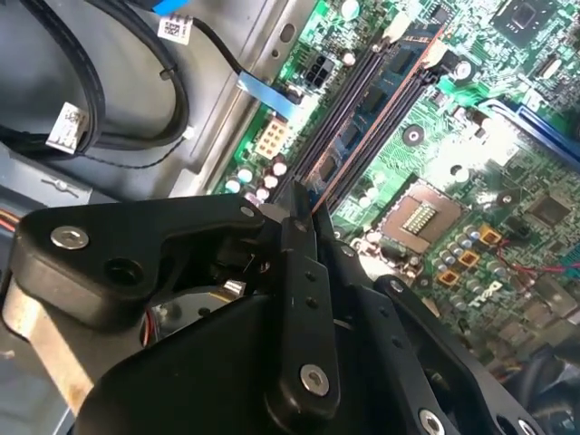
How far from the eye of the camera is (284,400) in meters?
0.058

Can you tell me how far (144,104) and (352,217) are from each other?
13.9 centimetres

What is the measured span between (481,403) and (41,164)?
0.184 meters

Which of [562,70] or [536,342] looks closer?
[562,70]

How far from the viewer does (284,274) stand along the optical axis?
0.091 meters

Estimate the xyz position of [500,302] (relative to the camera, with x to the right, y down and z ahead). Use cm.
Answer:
(15.2, 6.1, 25.5)

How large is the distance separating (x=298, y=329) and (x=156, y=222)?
0.042 m

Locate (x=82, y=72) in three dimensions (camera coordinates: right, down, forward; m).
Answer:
(-0.097, -0.068, 0.167)

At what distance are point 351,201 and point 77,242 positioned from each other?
6.55 inches

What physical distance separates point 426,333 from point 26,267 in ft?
0.310

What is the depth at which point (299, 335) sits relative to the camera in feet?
0.230

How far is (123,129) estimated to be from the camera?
20.8cm

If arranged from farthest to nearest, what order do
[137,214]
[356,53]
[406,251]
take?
[406,251] > [356,53] > [137,214]

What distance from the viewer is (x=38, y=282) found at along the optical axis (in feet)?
0.209

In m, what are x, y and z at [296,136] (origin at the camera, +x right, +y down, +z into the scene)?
(0.004, -0.043, 0.190)

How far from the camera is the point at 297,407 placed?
5.7 centimetres

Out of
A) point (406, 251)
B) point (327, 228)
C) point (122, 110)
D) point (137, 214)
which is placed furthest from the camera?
point (406, 251)

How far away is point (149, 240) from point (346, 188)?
0.464 feet

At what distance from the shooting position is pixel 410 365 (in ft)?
0.248

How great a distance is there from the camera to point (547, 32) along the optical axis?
171 mm

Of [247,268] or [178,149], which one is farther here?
[178,149]

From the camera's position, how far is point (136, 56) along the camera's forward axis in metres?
0.190

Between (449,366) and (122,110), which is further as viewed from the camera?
(122,110)
